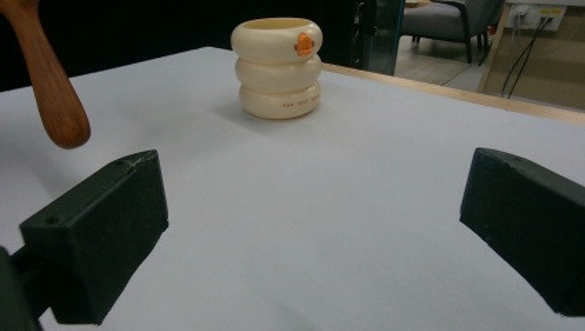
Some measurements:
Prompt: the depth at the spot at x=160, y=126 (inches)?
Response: Roughly 14.0 inches.

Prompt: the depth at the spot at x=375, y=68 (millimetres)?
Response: Its depth is about 1795 millimetres.

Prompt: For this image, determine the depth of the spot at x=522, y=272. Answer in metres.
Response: Close to 0.074 metres.

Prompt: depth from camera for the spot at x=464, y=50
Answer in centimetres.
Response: Around 334.6 centimetres.

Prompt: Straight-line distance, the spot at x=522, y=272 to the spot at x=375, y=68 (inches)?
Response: My estimate is 74.0 inches.

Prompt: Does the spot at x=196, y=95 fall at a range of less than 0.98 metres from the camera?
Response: Yes.

